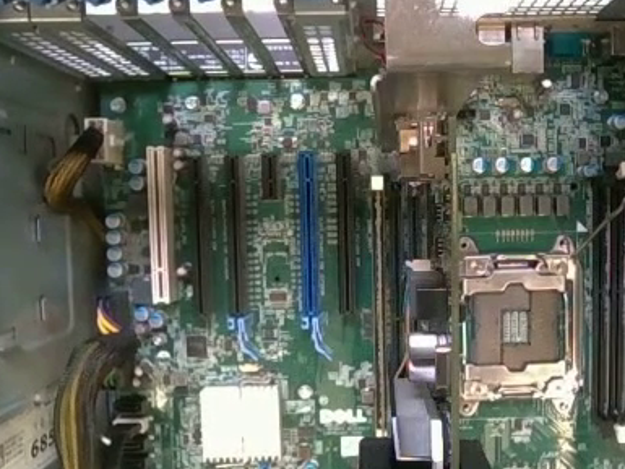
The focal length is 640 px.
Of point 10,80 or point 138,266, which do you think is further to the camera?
point 138,266

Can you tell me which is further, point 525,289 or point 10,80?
point 525,289

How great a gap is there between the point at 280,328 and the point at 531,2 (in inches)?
8.43

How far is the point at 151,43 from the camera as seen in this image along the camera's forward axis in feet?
0.97

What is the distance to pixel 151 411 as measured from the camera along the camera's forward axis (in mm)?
375

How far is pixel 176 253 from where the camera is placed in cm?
36.7

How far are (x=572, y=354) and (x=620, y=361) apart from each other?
0.03 meters

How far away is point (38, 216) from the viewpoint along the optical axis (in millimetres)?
319

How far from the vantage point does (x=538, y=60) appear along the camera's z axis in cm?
32.2

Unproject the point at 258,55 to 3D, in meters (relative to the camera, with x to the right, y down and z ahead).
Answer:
(-0.025, -0.087, 0.321)

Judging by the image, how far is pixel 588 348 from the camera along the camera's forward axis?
35.2 centimetres

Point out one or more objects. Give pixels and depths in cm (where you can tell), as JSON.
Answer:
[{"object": "edge-on gpu", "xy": [413, 352]}, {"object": "processor socket", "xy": [518, 327], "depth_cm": 35.3}]

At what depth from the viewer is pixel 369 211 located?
35.9 cm

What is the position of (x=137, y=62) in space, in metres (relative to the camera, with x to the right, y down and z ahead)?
(-0.086, -0.085, 0.332)

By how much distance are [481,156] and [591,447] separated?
0.18 meters

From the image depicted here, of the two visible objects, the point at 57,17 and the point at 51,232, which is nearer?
the point at 57,17

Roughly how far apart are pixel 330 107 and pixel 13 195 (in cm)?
16.4

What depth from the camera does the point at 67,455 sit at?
296mm
